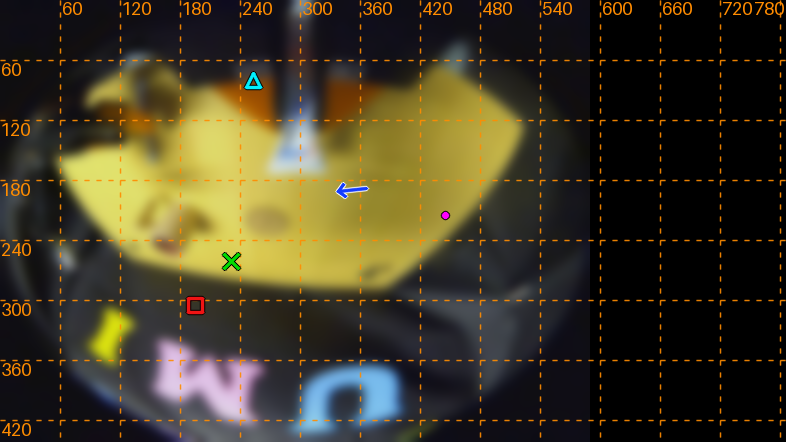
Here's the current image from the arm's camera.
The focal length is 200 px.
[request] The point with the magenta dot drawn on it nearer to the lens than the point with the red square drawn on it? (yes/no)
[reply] yes
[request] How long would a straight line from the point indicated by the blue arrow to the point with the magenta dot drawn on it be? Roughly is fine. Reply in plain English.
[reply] Between the point indicated by the blue arrow and the point with the magenta dot drawn on it, the distance is 26 cm.
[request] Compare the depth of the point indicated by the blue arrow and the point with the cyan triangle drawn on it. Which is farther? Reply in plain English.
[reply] Comparing the point indicated by the blue arrow with the point with the cyan triangle drawn on it, the object at greater depth is the point indicated by the blue arrow.
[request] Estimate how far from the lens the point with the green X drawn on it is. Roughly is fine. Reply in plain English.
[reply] The point with the green X drawn on it sits 58 cm from the camera.
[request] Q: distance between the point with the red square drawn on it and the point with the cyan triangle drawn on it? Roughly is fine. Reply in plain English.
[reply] Between the point with the red square drawn on it and the point with the cyan triangle drawn on it, the distance is 70 cm.
